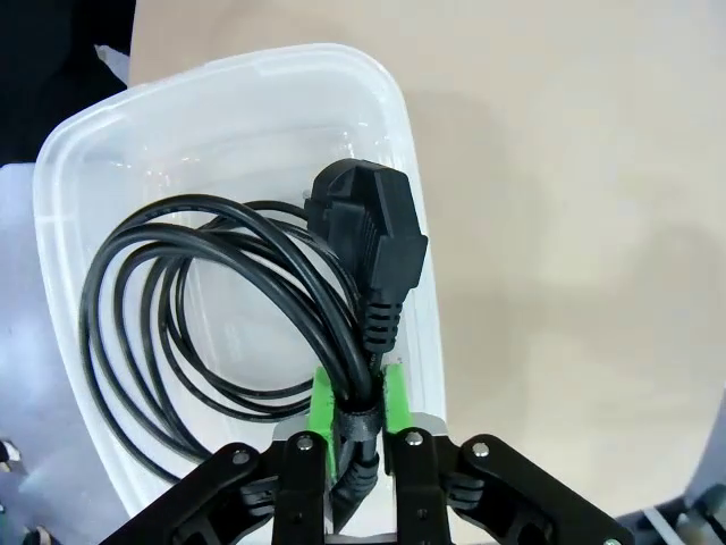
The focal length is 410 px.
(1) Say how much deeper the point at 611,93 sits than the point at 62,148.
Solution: 85 millimetres
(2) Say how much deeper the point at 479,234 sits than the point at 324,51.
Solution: 129 millimetres
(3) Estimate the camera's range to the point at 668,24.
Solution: 245 millimetres
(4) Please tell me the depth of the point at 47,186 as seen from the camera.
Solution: 182 millimetres
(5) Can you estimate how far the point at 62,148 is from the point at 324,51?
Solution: 156 millimetres
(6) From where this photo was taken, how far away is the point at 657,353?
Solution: 311 millimetres
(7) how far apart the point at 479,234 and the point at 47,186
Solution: 289 millimetres
